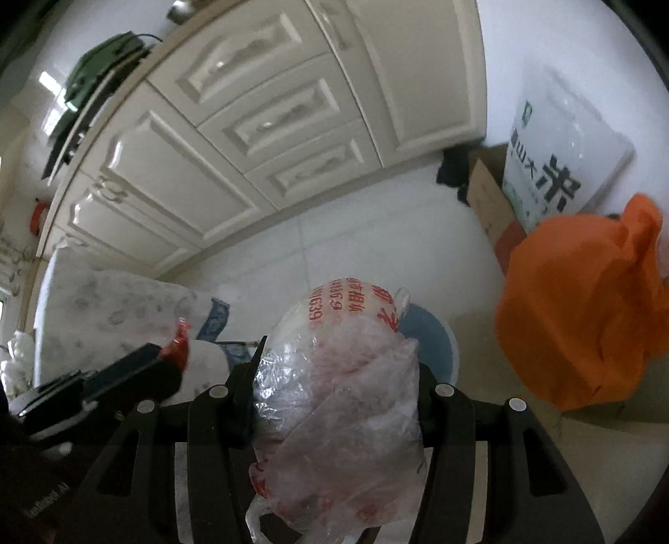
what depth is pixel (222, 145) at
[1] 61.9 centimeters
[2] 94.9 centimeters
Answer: [1] 61.9 centimeters
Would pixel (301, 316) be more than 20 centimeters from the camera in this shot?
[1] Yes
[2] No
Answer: [2] No
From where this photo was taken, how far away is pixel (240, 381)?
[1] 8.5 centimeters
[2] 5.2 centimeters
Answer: [1] 8.5 centimeters
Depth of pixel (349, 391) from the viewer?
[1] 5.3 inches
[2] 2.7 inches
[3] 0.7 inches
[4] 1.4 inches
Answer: [2] 2.7 inches
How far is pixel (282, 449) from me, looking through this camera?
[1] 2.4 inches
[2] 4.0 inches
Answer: [1] 2.4 inches
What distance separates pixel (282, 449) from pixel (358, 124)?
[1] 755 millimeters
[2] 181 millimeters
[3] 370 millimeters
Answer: [1] 755 millimeters
